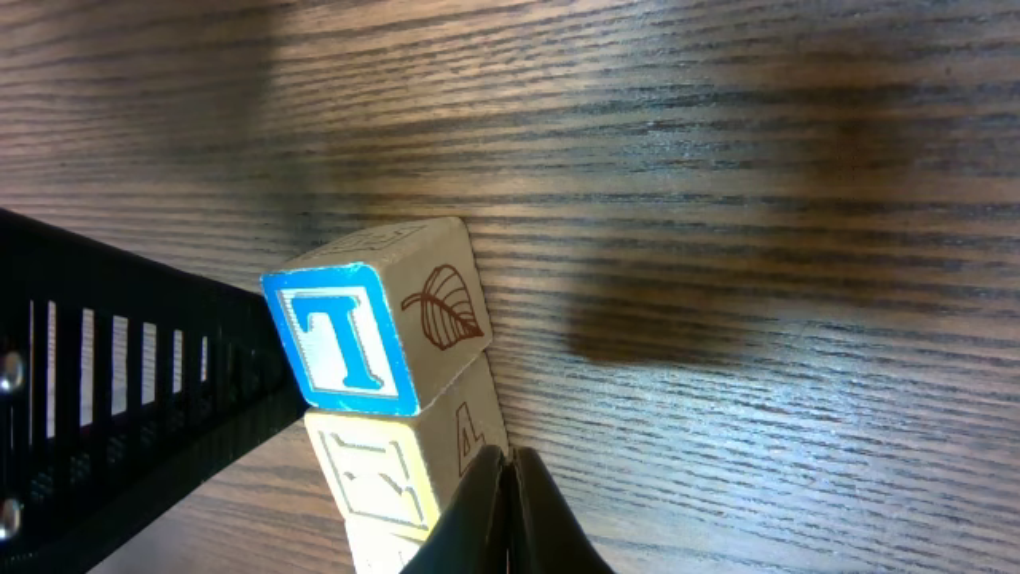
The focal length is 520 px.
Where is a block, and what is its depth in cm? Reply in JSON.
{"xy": [376, 303], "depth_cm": 8.8}
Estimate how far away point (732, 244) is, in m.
0.09
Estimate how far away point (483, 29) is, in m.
0.09
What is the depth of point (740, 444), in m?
0.10
